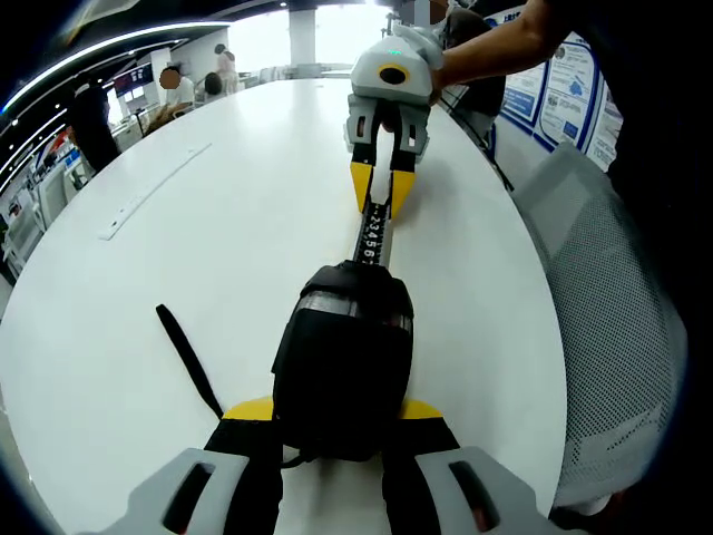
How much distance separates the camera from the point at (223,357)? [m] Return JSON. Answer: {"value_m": 0.146}
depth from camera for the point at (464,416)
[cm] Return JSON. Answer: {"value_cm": 12.8}
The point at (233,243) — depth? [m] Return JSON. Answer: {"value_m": 0.209}
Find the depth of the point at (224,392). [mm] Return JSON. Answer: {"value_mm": 131}
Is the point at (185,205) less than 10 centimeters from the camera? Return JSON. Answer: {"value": false}
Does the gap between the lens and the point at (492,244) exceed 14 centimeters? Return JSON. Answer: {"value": true}
